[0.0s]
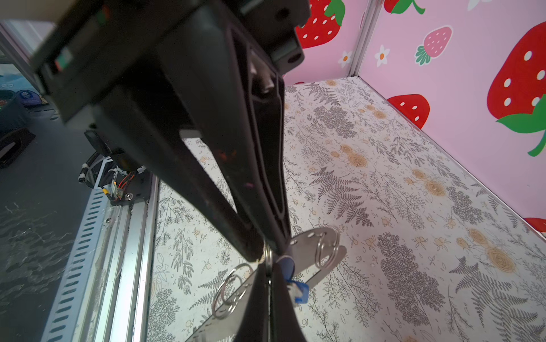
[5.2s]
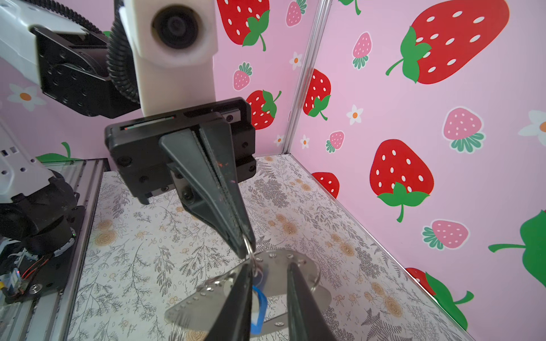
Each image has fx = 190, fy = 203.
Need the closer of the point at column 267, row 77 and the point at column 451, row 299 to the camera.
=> The point at column 451, row 299
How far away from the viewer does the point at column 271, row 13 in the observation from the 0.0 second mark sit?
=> 7.3 cm
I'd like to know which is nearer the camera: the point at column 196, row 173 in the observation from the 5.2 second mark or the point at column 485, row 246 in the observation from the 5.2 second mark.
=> The point at column 196, row 173 in the observation from the 5.2 second mark
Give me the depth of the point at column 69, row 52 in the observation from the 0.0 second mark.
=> 6.4 cm
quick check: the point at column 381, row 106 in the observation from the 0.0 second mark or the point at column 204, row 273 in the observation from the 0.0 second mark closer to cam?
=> The point at column 204, row 273 in the observation from the 0.0 second mark
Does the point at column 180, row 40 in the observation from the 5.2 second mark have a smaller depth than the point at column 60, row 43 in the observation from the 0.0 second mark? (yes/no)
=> No
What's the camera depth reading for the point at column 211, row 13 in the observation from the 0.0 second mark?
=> 4.9 cm
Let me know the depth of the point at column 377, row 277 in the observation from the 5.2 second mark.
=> 50.1 cm
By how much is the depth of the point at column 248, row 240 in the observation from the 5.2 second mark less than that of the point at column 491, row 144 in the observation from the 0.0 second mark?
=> 33.7 cm
